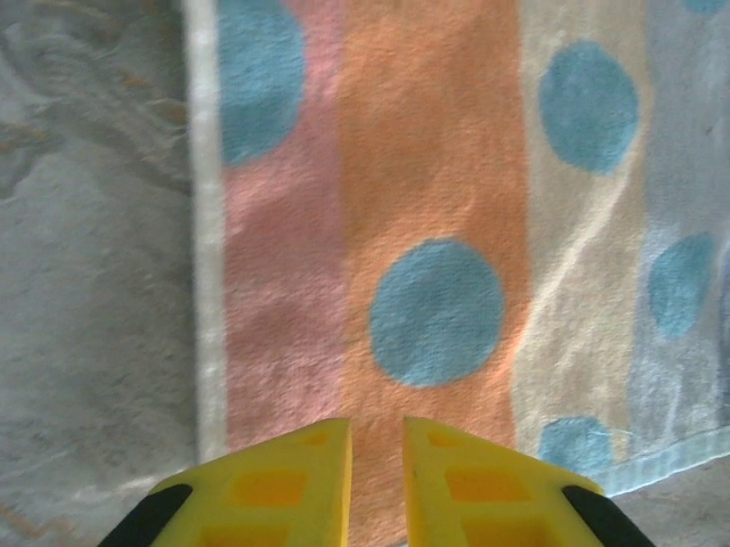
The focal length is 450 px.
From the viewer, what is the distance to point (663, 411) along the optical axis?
0.198m

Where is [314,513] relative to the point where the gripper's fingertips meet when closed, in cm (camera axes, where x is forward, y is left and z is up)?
(-3.5, 0.9, 0.4)

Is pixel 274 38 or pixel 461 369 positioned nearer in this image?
pixel 274 38

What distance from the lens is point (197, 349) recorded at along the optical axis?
0.373 feet

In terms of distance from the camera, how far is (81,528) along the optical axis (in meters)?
0.106

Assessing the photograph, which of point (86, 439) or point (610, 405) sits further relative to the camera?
point (610, 405)

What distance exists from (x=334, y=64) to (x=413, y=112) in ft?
0.088

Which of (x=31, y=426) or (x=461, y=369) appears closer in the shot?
(x=31, y=426)

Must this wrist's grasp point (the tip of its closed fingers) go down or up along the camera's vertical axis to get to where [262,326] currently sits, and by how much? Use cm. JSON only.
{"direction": "up", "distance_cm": 2.1}

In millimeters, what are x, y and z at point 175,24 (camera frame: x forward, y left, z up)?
(106, 47, 60)

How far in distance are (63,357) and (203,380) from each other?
1.24 inches

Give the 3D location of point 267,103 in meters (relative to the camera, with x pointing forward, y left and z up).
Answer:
(0.115, 0.027, 0.044)

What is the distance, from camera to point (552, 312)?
164 mm

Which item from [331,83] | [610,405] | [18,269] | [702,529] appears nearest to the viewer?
[18,269]

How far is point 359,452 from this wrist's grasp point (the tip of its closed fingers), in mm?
46

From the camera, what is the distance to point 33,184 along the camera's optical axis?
9.7 centimetres

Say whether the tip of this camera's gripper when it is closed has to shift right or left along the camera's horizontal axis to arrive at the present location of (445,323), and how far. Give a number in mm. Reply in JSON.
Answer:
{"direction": "right", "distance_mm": 23}

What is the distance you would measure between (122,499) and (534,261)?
142 mm

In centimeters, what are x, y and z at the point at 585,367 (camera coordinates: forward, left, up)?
(17.4, -8.4, -3.7)

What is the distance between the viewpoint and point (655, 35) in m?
0.176

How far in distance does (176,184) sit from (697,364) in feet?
0.759

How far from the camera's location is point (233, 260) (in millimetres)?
116

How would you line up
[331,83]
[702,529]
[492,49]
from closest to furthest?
[331,83] < [492,49] < [702,529]

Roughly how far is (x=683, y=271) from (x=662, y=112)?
69 mm

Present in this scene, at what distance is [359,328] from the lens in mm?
132

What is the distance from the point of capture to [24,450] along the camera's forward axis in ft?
0.327

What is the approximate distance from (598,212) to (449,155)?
7.1 cm
